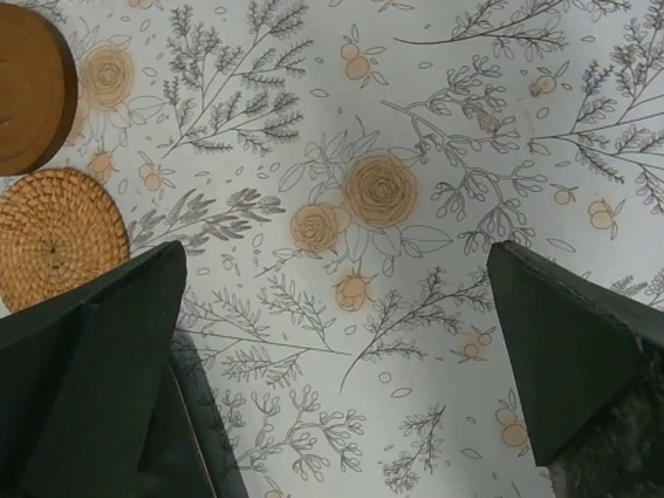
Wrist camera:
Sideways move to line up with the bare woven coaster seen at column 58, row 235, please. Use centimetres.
17.5 to the left
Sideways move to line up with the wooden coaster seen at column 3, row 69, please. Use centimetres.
21.4 to the left
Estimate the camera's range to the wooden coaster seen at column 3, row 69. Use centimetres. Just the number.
33.9
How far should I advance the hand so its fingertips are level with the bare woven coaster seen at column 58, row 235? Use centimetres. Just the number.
10.8
